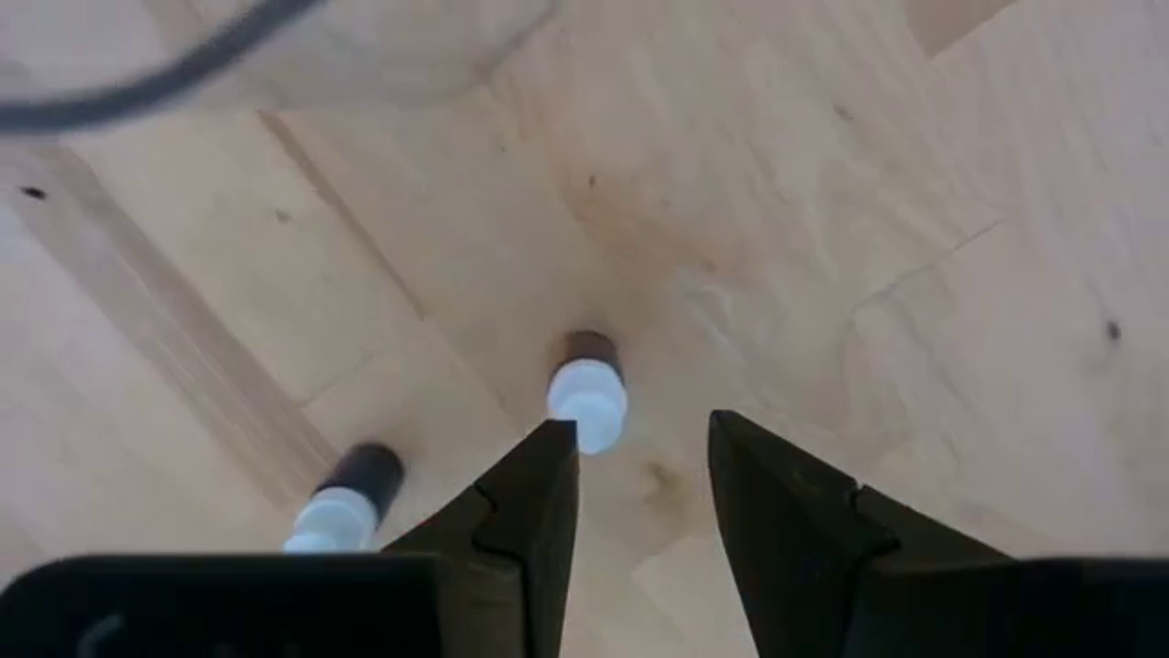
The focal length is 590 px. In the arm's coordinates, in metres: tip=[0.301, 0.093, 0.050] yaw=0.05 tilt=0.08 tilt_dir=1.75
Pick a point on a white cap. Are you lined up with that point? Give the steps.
White cap: at (587, 390)
Going straight down, the gripper lands at: (626, 342)
Error right in the picture ≈ -0.011 m
Error up in the picture ≈ -0.003 m
Picture right, in the arm's axes = (cos(yaw), sin(yaw)) = (cos(0.05), sin(0.05)) = (0.999, 0.050)
Picture up, in the arm's axes = (-sin(yaw), cos(yaw)) = (-0.050, 0.999)
Move = error right × picture right + error up × picture up = -0.011 × (0.999, 0.050) + (-0.003) × (-0.050, 0.999) = (-0.011, -0.004) m
New position = tip + move = (0.301, 0.093) + (-0.011, -0.004) = (0.290, 0.089) m
Distance to move = √((-0.011)² + (-0.004)²) = 0.012 m
Lined up (within 0.02 m)? 0.012 < 0.02, so yes
